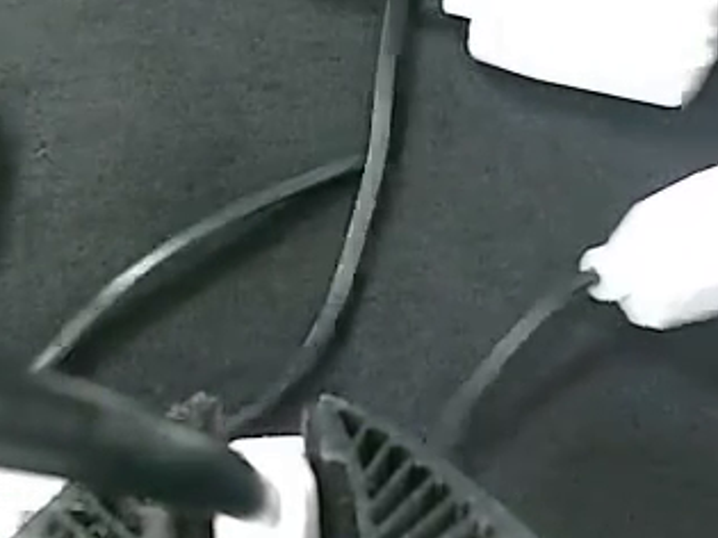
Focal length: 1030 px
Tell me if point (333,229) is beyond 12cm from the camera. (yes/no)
yes

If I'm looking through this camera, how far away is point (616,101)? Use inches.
9.2in, roughly.

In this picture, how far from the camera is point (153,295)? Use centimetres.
I'd estimate 22.0cm.

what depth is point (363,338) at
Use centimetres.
Maybe 21.4cm.

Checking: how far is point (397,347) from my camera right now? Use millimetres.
Close to 213mm.

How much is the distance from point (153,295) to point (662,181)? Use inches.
I get 4.4in.

